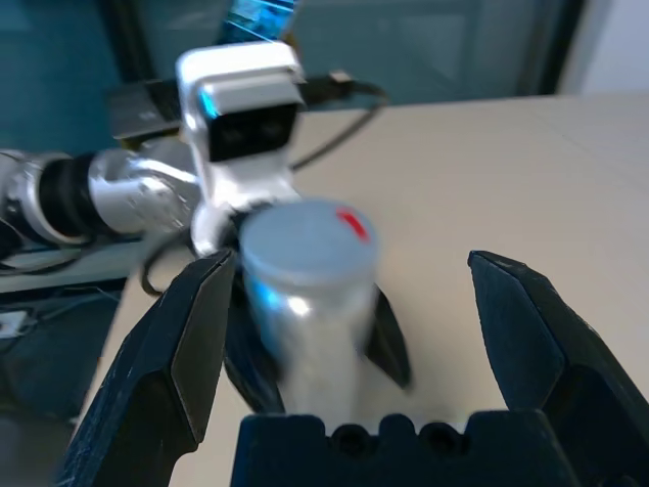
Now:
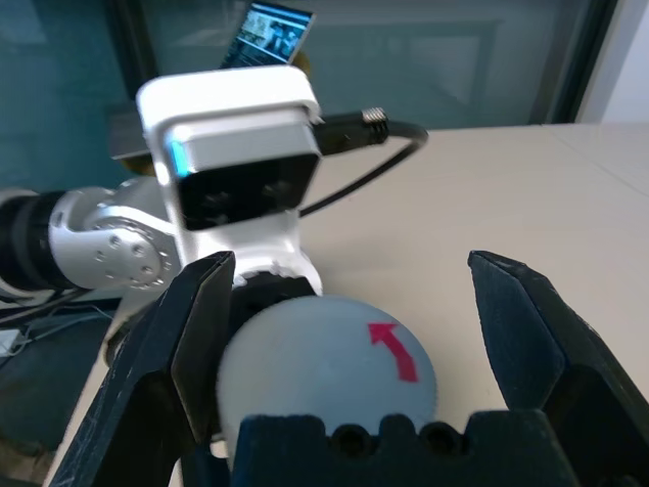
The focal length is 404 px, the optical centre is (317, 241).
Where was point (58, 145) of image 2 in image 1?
[55, 131]
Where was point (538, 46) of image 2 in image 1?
[519, 21]
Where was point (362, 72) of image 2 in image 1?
[349, 51]
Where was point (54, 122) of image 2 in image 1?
[50, 108]
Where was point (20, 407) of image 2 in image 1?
[34, 382]
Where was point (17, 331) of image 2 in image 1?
[24, 313]
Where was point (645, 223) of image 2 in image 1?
[598, 180]
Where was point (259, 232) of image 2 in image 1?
[256, 173]
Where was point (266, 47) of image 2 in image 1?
[255, 29]
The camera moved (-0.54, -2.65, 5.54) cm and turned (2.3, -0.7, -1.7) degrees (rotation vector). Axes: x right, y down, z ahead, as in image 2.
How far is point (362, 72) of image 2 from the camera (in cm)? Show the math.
In image 1: (349, 51)
Lens distortion: small
Corrected for the turn = (349, 51) rotated by (-2.3, 0.7, 1.7) degrees = (359, 71)
Shift in x = 359 − 362 = -3 px, too small to triangulate
Depth ≈ 123.6 cm
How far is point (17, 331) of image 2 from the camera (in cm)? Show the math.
In image 1: (24, 313)
Lens distortion: small
Corrected for the turn = (24, 313) rotated by (-2.3, 0.7, 1.7) degrees = (27, 320)
Shift in y = 320 − 331 = -11 px
Pixels from centre = 320 − 241 = 79 px
Depth = (focal length × move down − pixels from centre × move ahead) / shift = (404 × (-2.65) − 79 × 5.54) / (-11) = (-1070.6 − 437.66) / (-11) = -1508.26 / (-11) = 137.1 cm
